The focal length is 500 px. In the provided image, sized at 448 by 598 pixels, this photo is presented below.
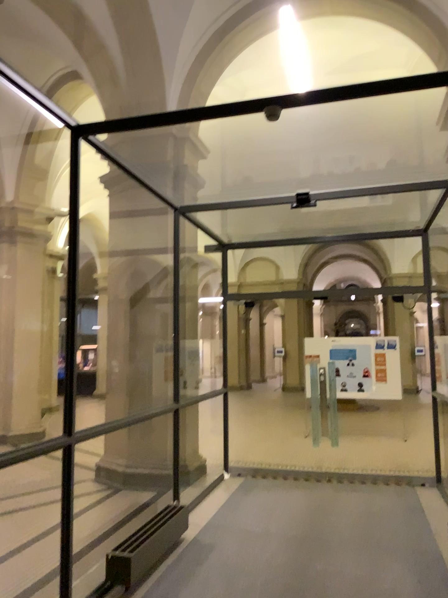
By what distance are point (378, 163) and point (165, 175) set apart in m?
1.81

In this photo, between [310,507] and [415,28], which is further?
[310,507]

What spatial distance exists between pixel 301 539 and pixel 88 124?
384 centimetres

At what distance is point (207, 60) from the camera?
2777 mm

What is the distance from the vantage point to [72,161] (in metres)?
3.38

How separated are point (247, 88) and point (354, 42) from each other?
0.72 m

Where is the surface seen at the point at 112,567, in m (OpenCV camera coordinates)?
(-0.77, 1.89, 3.42)

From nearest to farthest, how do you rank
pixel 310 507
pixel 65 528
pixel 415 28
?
pixel 415 28 → pixel 65 528 → pixel 310 507

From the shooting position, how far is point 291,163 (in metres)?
3.94

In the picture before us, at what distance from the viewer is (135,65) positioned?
2.70m

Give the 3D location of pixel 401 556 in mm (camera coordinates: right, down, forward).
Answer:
(1466, 2165, 4082)

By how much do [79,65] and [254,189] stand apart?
85.0 inches

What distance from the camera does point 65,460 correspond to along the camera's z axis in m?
3.12

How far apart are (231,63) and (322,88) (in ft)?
1.82

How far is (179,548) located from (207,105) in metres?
3.60

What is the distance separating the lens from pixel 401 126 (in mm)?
3480

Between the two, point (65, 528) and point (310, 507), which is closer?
point (65, 528)

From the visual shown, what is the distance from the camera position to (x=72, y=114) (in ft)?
10.6

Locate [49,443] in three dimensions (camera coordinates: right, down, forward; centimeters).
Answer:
(-104, 90, 296)

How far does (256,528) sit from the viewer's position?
15.2ft

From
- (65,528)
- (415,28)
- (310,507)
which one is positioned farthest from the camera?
(310,507)

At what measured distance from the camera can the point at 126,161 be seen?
387cm
